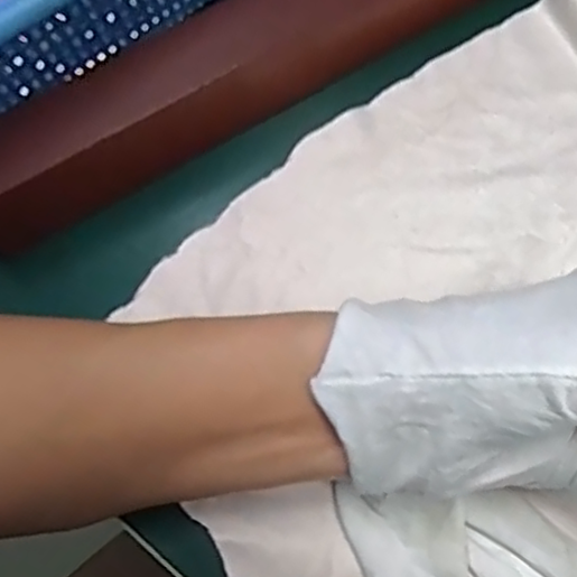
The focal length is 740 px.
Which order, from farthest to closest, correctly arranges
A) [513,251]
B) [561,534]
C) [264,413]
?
1. [513,251]
2. [561,534]
3. [264,413]

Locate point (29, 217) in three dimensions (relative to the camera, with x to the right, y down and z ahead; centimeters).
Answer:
(-8.6, -2.3, 27.7)

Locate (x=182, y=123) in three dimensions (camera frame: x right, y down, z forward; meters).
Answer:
(-0.035, -0.057, 0.277)

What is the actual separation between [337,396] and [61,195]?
0.435 ft

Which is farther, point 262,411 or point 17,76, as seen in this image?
point 17,76

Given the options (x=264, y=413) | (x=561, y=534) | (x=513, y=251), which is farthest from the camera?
(x=513, y=251)

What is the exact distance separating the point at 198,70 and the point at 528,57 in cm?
13.0

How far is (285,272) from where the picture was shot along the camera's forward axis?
0.279 meters

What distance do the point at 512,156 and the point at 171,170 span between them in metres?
0.130

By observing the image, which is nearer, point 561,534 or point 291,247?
point 561,534

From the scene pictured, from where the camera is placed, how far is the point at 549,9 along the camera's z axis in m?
0.293

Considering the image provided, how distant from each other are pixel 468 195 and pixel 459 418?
4.67 inches

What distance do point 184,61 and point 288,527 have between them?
161 mm

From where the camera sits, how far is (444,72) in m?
0.297

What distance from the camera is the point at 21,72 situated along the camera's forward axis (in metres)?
0.274

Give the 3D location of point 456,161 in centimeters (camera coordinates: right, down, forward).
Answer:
(6.6, -4.9, 28.4)

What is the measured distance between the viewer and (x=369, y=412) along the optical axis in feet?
0.638

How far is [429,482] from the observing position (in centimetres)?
20.1

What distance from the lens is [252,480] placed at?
8.75 inches

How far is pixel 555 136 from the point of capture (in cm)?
28.3

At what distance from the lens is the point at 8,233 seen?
0.279 metres

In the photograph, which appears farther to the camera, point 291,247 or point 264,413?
point 291,247

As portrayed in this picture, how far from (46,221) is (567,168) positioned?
0.634ft
